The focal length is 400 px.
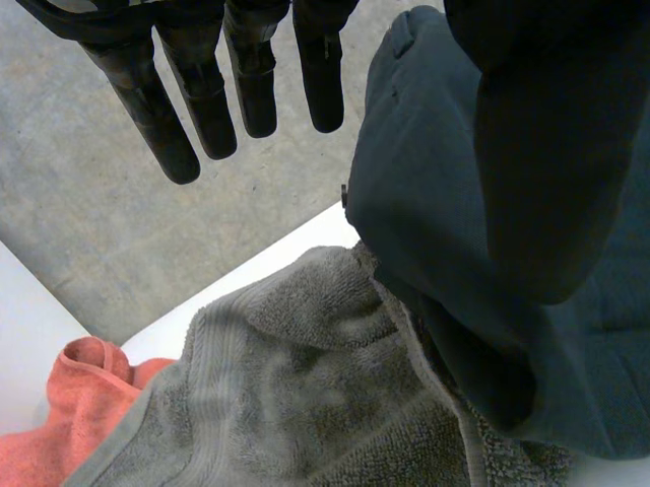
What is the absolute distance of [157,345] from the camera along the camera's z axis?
1.871 feet

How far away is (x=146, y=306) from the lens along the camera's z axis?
26.57 inches

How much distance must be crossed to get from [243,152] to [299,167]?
97 millimetres

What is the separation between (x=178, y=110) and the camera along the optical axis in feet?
2.007

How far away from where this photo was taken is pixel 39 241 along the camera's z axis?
1.992ft

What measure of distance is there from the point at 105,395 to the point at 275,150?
434 millimetres

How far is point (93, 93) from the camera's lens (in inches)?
22.74

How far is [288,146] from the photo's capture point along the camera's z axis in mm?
674

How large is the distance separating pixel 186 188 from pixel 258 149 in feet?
0.437

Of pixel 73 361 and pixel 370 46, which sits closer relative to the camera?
pixel 73 361

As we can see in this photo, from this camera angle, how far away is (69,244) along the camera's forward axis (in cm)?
61.9

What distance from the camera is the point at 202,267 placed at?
0.684 metres

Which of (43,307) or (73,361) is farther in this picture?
(43,307)

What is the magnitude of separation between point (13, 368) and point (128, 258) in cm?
22.5

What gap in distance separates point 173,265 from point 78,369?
0.257 m

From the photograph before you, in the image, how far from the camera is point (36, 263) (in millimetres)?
613

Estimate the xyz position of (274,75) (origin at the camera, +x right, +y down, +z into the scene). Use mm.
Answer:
(-82, -276, 639)

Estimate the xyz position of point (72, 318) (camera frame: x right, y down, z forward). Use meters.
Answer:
(-0.403, 0.113, 0.629)

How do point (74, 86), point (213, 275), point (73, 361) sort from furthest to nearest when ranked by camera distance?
point (213, 275), point (74, 86), point (73, 361)

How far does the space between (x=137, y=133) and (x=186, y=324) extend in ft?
0.985

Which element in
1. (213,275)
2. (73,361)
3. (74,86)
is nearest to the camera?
(73,361)

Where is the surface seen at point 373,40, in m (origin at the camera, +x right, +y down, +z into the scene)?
(0.080, -0.349, 0.667)
